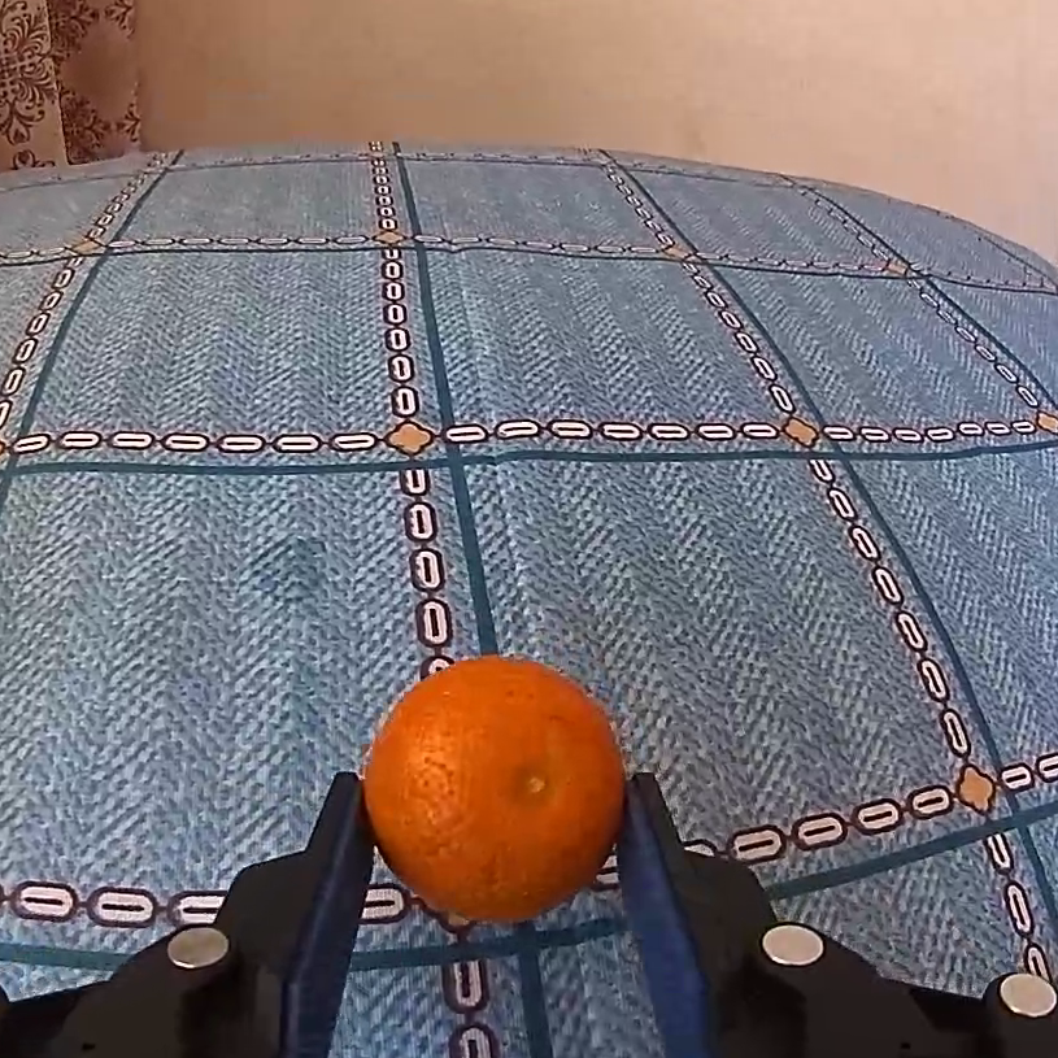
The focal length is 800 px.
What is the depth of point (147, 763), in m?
0.151
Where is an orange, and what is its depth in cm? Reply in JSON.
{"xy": [499, 773], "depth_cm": 10.5}
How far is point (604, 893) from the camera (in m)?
0.145
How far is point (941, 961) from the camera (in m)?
0.137
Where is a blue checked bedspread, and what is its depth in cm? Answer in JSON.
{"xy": [628, 526], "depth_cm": 21.2}
